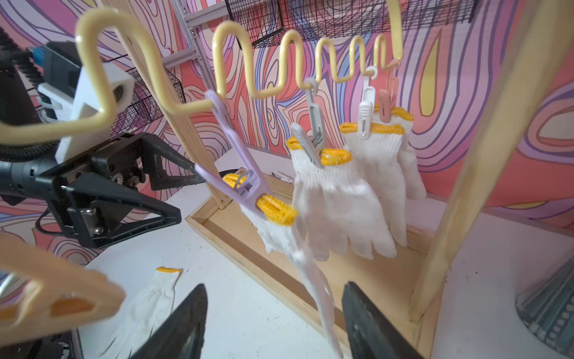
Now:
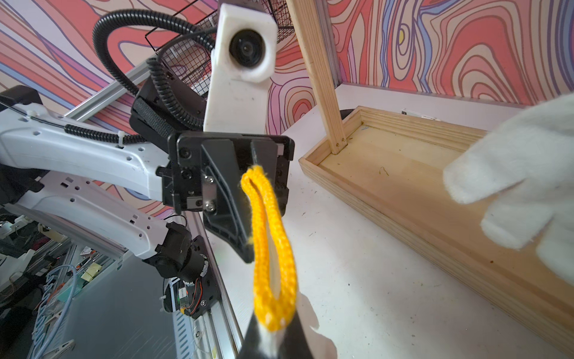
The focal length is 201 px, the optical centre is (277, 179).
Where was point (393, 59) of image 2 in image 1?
[268, 130]
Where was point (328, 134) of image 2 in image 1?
[212, 193]
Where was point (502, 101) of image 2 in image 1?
hidden
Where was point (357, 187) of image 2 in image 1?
[234, 239]
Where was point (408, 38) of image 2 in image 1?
[273, 118]
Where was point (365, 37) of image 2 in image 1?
[247, 112]
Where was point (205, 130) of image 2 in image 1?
moved
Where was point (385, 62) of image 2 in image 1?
[264, 132]
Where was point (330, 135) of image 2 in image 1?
[214, 193]
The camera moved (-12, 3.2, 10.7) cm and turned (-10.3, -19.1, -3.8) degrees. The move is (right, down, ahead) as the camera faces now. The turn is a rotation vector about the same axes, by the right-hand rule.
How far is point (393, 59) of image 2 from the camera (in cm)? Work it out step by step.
Match in image 1: (268, 130)
Lens distortion: small, but non-square pixels can throw off triangulation
Estimated depth ≈ 61.7 cm
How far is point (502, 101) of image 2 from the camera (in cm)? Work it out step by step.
Match in image 1: hidden, so can't triangulate
Estimated depth ≈ 47.1 cm
